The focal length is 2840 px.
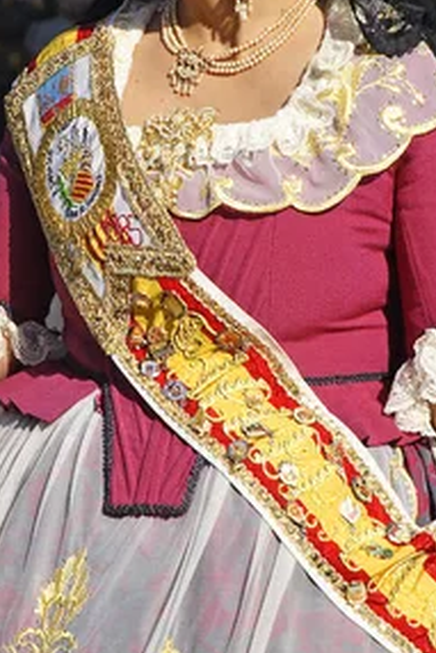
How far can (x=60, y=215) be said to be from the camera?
3.48 metres

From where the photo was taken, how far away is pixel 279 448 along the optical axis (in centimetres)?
331

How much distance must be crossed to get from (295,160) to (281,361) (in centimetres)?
24

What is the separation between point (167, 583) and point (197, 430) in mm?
193

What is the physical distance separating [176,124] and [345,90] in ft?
0.69

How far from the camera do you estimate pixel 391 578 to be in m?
3.27

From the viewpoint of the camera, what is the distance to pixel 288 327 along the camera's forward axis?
3321 millimetres

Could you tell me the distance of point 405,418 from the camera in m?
3.32

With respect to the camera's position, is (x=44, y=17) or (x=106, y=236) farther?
(x=44, y=17)

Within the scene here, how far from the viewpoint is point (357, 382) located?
337cm

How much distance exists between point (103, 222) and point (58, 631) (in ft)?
1.64

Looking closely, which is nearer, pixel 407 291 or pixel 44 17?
pixel 407 291

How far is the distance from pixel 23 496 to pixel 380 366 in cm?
45

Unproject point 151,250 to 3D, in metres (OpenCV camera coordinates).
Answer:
(-0.08, -0.09, 3.36)

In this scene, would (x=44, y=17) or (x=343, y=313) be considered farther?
(x=44, y=17)

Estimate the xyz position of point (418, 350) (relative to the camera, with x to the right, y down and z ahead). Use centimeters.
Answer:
(23, 3, 327)

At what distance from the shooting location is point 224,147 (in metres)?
3.35

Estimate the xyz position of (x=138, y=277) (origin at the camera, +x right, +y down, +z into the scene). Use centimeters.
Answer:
(-10, -6, 338)

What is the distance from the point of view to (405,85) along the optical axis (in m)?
3.36

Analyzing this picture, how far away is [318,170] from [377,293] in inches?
6.5

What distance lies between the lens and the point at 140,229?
3372mm
